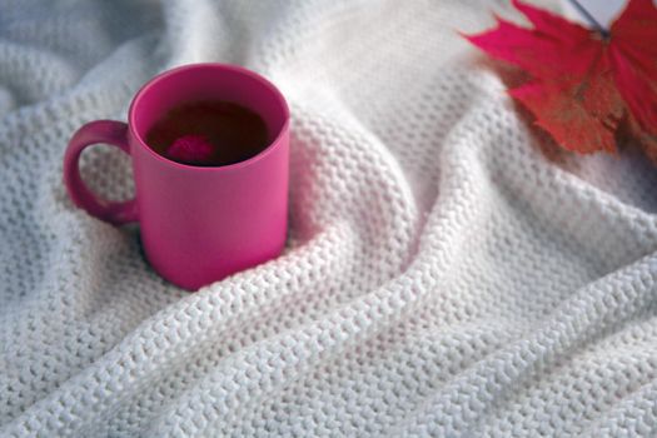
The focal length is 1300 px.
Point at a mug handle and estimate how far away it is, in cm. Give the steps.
Pixel: (76, 182)
Opposite edges: (90, 122), (104, 220)
Size in pixels = √((104 - 90)² + (220 - 122)²) = 99 px
Physical size ≈ 5.3 cm
Distance from the camera = focal length × physical size / size in pixels = 1300 × 5.3 / 99 = 69.6 cm
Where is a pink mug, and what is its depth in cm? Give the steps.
Pixel: (189, 194)
Opposite edges: (149, 81), (239, 269)
Size in pixels = √((239 - 149)² + (269 - 81)²) = 208 px
Physical size ≈ 10.8 cm
Distance from the camera = focal length × physical size / size in pixels = 1300 × 10.8 / 208 = 67.5 cm
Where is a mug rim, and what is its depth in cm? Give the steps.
Pixel: (208, 66)
Opposite edges: (128, 114), (289, 114)
Size in pixels = 289 - 128 = 161 px
Physical size ≈ 8.0 cm
Distance from the camera = focal length × physical size / size in pixels = 1300 × 8.0 / 161 = 64.6 cm
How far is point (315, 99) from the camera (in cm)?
75.3
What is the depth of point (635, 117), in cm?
74.0
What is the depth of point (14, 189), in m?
0.72
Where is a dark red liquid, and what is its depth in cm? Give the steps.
Pixel: (213, 127)
Opposite edges: (150, 129), (267, 134)
Size in pixels = √((267 - 150)² + (134 - 129)²) = 117 px
Physical size ≈ 6.0 cm
Distance from the camera = focal length × physical size / size in pixels = 1300 × 6.0 / 117 = 66.7 cm
